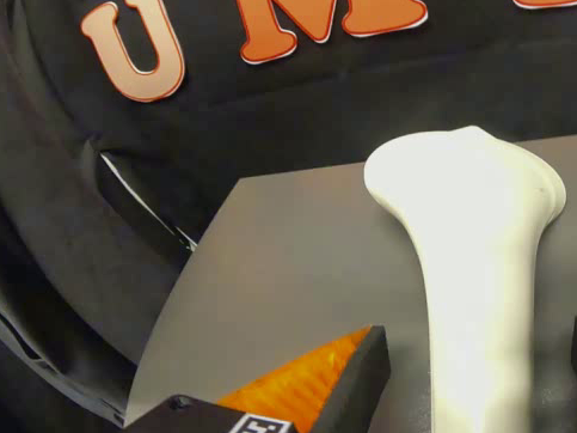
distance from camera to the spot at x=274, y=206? 30.5 cm.
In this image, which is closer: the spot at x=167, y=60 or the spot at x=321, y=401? Pretty sure it's the spot at x=321, y=401.
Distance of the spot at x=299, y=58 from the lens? That's 62.9 cm.
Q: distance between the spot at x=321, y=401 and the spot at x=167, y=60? Approximately 76.9 cm.
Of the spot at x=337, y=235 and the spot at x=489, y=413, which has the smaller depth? The spot at x=489, y=413 is nearer the lens.
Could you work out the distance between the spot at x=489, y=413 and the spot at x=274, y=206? It comes to 23.4 cm.
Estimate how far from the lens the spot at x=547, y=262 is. The camera is 14.9 cm from the spot at x=547, y=262.
